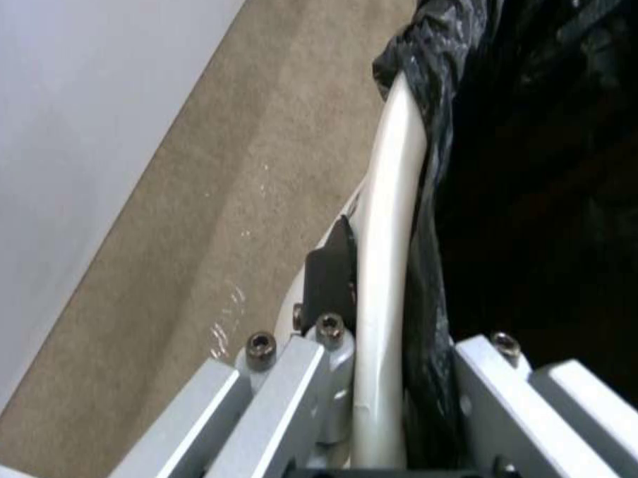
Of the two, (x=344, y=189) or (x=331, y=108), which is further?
(x=331, y=108)

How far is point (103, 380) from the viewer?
0.473 meters

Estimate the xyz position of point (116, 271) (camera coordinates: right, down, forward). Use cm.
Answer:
(-31.3, 3.7, 53.5)

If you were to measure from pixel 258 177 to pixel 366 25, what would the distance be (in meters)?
0.572

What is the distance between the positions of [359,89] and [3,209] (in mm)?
746

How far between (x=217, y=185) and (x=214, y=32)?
268 mm

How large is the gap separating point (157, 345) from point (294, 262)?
24.7 centimetres

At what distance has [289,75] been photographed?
0.832 m

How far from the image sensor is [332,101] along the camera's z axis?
0.844 m

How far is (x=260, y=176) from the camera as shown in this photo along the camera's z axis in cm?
69.0

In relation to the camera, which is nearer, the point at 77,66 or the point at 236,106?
the point at 77,66

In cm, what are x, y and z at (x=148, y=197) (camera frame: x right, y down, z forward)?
(-29.5, -5.4, 59.9)

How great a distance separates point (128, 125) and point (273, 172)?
0.275 m

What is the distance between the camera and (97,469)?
0.435 m

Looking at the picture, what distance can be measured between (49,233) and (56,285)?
72 mm

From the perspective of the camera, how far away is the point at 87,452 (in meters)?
0.438

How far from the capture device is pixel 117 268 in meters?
0.537

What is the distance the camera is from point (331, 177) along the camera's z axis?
74.7cm

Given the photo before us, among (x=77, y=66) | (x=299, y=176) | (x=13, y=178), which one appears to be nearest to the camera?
(x=13, y=178)

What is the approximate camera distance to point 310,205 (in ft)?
2.299

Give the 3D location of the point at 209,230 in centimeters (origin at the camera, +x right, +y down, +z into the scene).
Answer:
(-19.3, -1.2, 61.1)

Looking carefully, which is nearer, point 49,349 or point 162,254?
point 49,349

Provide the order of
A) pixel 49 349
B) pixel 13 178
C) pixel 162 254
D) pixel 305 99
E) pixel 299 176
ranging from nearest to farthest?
pixel 13 178 < pixel 49 349 < pixel 162 254 < pixel 299 176 < pixel 305 99
